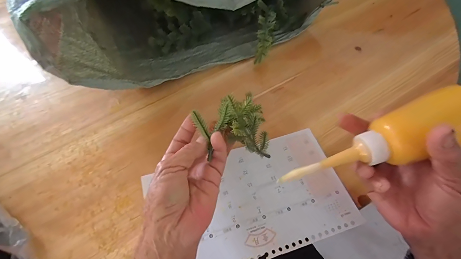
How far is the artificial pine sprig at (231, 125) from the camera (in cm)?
24.3
